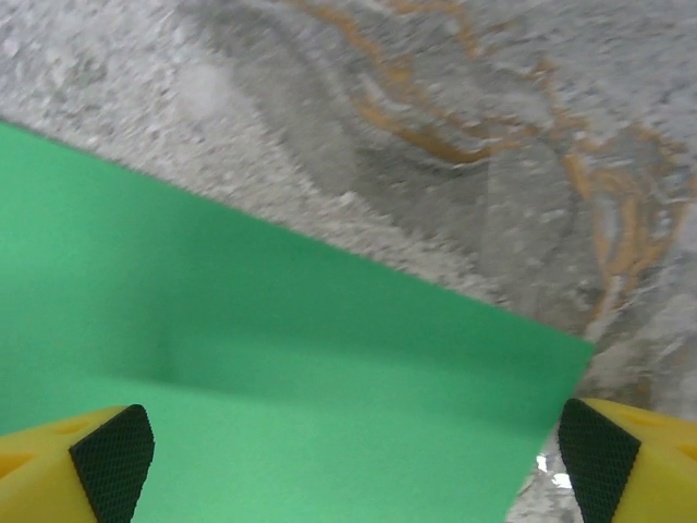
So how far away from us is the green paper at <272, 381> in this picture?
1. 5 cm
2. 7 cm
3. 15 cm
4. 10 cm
4
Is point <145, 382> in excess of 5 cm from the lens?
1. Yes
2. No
1
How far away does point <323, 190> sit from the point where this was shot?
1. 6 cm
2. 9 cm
2
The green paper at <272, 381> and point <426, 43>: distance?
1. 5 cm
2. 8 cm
2
